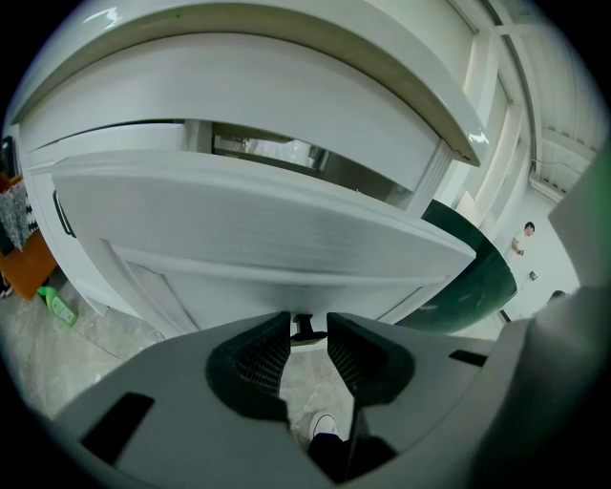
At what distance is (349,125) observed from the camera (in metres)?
0.12

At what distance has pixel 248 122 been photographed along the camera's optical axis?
0.336 ft

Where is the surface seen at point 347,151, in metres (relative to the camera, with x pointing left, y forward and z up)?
(-0.042, 0.135, 0.096)

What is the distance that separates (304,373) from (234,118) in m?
0.67

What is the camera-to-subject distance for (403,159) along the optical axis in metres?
0.15

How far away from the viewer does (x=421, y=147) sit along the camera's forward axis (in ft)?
0.44

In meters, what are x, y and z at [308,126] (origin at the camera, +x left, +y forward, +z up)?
(-0.001, 0.114, 0.109)

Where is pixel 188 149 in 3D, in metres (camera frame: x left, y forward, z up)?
(0.124, 0.108, 0.097)

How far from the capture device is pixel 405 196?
188 millimetres

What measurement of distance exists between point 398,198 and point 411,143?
8.5 cm

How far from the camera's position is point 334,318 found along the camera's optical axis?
88mm

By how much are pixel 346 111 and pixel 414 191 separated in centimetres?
14.8

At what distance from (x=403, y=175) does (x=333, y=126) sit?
113 mm

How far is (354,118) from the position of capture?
11.2 centimetres

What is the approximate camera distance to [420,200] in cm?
18.2

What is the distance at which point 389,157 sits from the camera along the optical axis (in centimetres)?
14.2

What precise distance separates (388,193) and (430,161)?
0.08 metres
